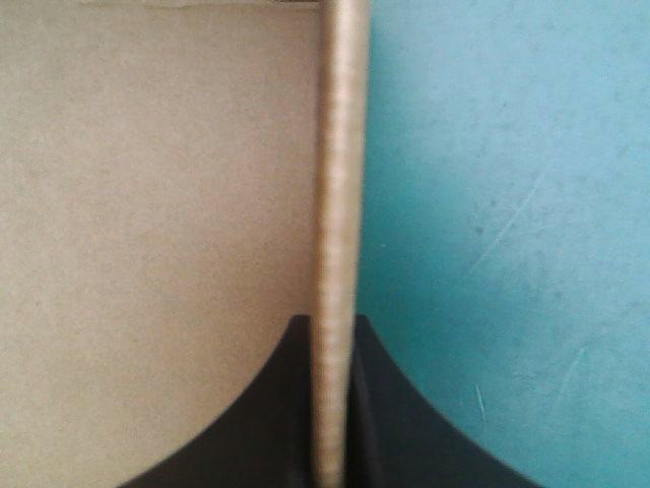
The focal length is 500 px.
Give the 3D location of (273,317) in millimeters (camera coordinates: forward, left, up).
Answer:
(171, 17, -33)

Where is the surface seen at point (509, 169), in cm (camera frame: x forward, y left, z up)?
(16.3, -6.0, 1.7)

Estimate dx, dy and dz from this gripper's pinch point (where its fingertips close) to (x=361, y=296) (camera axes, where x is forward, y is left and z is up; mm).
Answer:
(51, -12, 6)

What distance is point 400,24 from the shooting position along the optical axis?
0.538ft

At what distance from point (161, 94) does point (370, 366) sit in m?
0.117

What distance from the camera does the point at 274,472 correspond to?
0.061 metres

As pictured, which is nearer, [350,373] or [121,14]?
[350,373]

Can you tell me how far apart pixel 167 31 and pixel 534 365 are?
0.533 ft

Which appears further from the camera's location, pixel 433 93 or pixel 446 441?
pixel 433 93

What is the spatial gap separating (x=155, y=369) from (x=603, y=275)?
15.3 centimetres

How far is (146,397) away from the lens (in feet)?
0.587

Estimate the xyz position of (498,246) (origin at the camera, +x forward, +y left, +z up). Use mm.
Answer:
(166, -57, -9)

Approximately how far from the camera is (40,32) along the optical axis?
0.167 m

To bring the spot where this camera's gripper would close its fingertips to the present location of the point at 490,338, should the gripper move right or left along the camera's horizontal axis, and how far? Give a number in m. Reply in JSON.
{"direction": "right", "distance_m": 0.054}

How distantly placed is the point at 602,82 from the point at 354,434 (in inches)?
5.30

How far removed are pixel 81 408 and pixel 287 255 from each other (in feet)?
0.310

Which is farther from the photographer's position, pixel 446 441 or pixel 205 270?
pixel 205 270

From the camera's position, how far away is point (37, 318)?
0.591 ft

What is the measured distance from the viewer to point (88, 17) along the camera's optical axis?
0.543 ft

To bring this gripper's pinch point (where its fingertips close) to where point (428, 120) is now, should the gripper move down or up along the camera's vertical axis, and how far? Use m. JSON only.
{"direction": "up", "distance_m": 0.065}

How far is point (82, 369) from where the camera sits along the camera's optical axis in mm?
181

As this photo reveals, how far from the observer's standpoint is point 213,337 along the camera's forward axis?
6.87 inches

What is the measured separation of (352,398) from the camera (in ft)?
0.284

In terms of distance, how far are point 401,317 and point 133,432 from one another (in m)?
0.104

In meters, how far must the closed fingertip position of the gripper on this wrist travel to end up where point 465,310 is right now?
0.066
